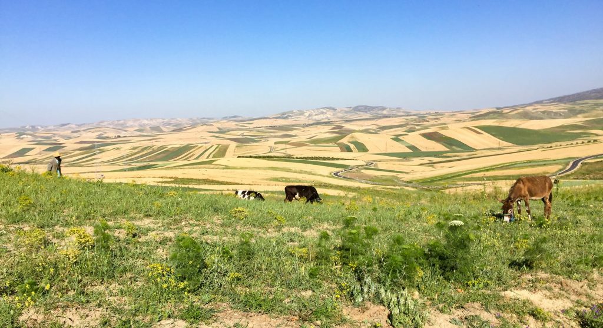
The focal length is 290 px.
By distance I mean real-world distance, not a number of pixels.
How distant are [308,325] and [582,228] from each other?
11069 millimetres

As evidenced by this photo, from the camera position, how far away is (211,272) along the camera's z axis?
6.65 m

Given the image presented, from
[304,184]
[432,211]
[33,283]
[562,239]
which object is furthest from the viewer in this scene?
[304,184]

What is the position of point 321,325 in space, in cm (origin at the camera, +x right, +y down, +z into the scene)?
(36, 298, 542)

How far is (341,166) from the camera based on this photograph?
7350 centimetres

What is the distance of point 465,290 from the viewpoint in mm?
6586

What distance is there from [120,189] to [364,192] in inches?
989

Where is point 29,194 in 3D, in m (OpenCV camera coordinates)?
(-9.13, 1.03, 9.90)

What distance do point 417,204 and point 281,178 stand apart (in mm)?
29538

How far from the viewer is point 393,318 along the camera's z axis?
18.1 feet

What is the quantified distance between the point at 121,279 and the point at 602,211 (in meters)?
18.0

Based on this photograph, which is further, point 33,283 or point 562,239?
point 562,239

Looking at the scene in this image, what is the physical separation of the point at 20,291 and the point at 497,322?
867cm

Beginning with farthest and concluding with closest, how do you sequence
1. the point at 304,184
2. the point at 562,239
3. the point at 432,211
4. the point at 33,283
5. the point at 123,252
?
the point at 304,184, the point at 432,211, the point at 562,239, the point at 123,252, the point at 33,283

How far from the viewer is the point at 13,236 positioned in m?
7.20

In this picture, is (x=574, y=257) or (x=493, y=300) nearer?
(x=493, y=300)

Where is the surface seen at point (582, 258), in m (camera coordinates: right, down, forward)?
(7.18, 2.43, 7.54)

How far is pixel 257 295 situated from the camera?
6.05 metres

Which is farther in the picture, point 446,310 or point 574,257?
point 574,257

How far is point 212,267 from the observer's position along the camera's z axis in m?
6.68

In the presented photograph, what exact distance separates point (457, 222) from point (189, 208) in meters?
9.19

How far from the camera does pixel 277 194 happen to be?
28859mm

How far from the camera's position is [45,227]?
8.02 metres
